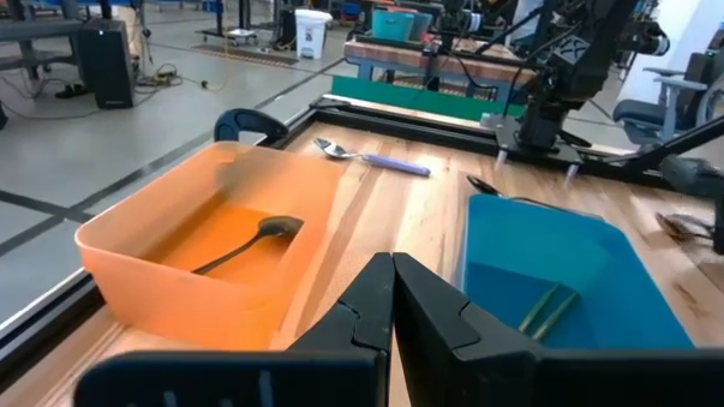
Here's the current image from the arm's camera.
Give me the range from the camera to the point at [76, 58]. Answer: Approx. 322 centimetres
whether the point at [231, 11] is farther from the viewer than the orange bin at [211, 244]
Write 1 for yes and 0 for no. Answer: 1
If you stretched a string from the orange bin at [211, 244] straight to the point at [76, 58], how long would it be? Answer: Approx. 388 centimetres
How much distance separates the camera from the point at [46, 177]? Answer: Approx. 206 centimetres
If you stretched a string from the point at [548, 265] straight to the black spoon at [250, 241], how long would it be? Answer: Approx. 27 centimetres
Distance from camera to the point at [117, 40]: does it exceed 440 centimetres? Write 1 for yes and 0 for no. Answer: 0
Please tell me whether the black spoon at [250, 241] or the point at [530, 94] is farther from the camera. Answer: The point at [530, 94]
